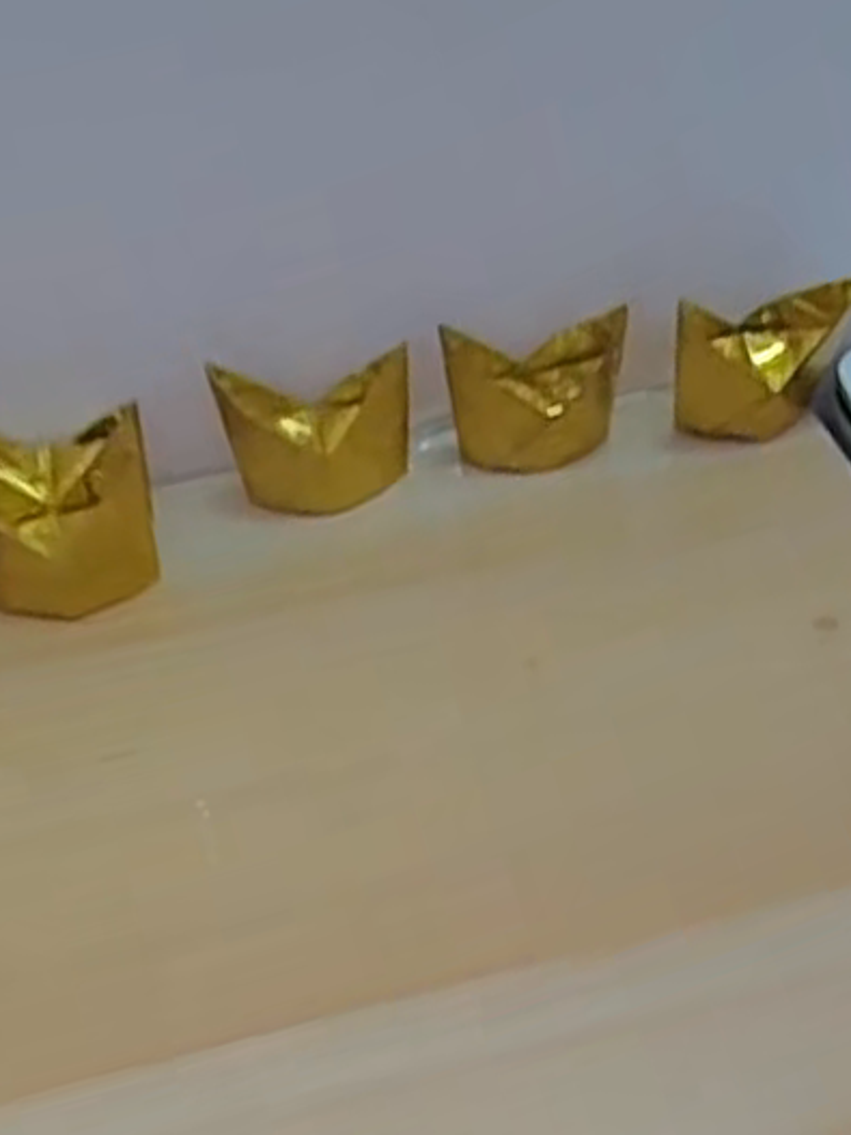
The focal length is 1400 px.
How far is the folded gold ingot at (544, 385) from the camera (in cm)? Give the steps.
Endpoints: (439, 342), (625, 342)
Actual size: about 5.7 cm
Apparent size = 625 - 439 = 186 px
Distance = focal length * actual size / apparent size = 1400 * 5.7 / 186 = 42.9 cm
